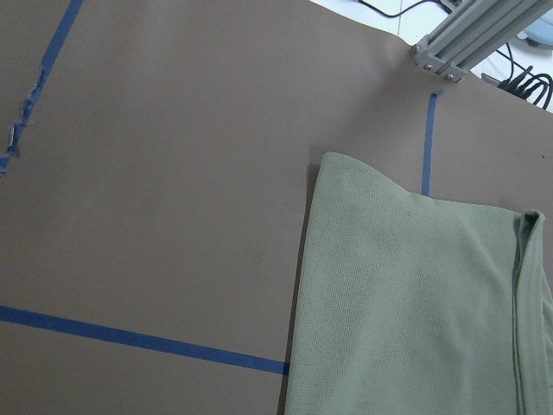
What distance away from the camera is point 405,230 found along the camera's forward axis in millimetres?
428

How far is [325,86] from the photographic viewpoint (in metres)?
0.444

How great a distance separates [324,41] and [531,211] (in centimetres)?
32.4

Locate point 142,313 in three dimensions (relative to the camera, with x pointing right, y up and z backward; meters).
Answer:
(-0.107, -0.082, -0.319)

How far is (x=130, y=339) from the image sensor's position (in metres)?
0.312

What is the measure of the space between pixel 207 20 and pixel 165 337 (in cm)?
31.4

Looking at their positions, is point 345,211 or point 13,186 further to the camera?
point 345,211

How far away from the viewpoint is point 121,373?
303 mm

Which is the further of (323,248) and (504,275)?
(504,275)

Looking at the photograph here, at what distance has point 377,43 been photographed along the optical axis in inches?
19.25

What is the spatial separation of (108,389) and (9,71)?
0.272m

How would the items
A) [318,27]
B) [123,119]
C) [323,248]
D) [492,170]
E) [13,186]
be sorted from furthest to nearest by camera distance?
[492,170], [318,27], [323,248], [123,119], [13,186]

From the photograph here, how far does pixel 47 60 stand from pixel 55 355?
247 mm

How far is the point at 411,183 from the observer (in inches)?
17.67

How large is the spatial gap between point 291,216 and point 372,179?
10.6cm

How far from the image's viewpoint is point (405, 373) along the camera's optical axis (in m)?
0.379

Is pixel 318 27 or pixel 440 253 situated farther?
pixel 318 27

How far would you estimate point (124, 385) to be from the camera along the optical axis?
0.990ft

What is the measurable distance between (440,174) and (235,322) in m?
0.291

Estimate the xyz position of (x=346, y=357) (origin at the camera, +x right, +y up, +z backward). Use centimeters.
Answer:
(6.2, -13.3, -36.3)

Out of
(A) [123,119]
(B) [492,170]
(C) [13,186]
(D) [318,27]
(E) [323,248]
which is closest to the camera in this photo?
(C) [13,186]

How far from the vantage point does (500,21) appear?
0.420 m

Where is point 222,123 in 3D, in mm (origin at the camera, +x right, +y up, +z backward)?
(-53, 84, -390)
